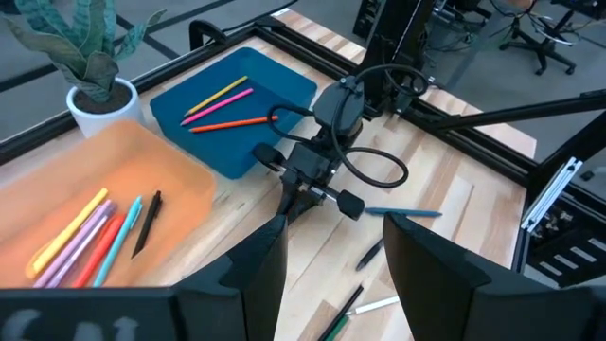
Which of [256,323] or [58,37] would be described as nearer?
[256,323]

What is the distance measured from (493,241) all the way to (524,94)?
256.0 centimetres

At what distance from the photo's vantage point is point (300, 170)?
1.409ft

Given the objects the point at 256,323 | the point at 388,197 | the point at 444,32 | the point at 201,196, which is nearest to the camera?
the point at 256,323

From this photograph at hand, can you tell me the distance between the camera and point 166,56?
194.1cm

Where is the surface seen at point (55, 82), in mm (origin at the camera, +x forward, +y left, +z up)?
(1646, 1361, 493)

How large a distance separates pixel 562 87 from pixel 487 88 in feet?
2.909

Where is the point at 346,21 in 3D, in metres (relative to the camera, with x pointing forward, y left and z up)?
(2.703, -0.354, 1.349)

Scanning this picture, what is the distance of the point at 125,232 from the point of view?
1.362ft

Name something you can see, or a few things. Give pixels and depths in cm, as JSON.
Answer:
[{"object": "orange tray", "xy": [95, 189], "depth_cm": 45.4}]

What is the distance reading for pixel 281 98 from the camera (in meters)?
0.654

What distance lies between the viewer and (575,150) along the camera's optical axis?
543 millimetres

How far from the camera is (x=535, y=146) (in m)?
0.733

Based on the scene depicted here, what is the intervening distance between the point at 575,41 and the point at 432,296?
15.058 feet

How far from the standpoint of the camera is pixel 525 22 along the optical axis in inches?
122.08

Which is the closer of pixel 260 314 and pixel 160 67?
pixel 260 314

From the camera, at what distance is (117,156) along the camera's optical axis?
1.563ft

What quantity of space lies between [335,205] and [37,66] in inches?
80.69
